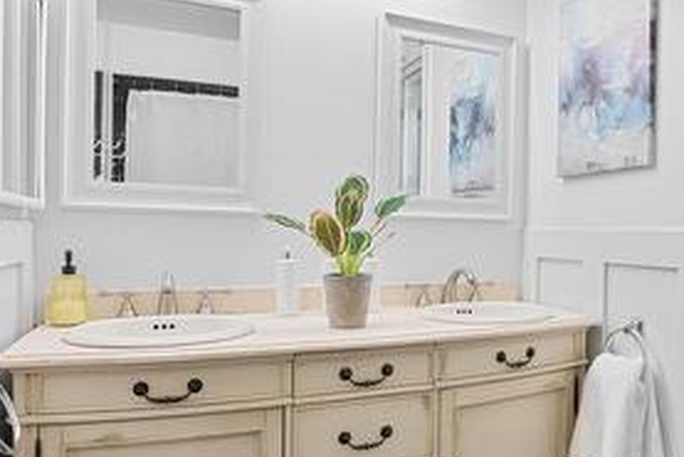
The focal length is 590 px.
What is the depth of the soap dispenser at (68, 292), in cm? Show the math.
Edges: (67, 249), (66, 326)
True size: about 20.1 cm
Size in pixels = sqrt((67 - 66)^2 + (326 - 249)^2) = 77 px
Depth = focal length * true size / size in pixels = 590 * 20.1 / 77 = 154.0 cm
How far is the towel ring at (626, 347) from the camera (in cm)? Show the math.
Edges: (642, 321), (642, 371)
True size: about 14.2 cm
Size in pixels = 371 - 321 = 50 px
Depth = focal length * true size / size in pixels = 590 * 14.2 / 50 = 167.6 cm
